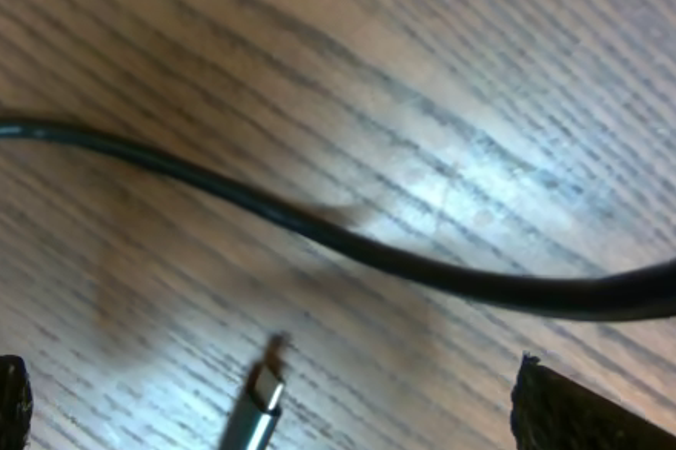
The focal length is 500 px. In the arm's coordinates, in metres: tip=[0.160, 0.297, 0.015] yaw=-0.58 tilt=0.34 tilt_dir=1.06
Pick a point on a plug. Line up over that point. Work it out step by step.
Plug: at (251, 423)
Where the gripper would land: (276, 336)
Error right in the image ≈ -0.006 m
Error up in the image ≈ -0.022 m
Image right, in the arm's axes = (cos(yaw), sin(yaw)) = (cos(-0.58), sin(-0.58)) = (0.836, -0.548)
Image up, in the arm's axes = (-sin(yaw), cos(yaw)) = (0.548, 0.836)
Move = error right × image right + error up × image up = -0.006 × (0.836, -0.548) + (-0.022) × (0.548, 0.836) = (-0.017, -0.015) m
Target = tip + move = (0.160, 0.297) + (-0.017, -0.015) = (0.143, 0.282) m
Distance to move = √((-0.017)² + (-0.015)²) = 0.023 m
Already lined up (within 0.02 m)? 0.023 ≥ 0.02, so no
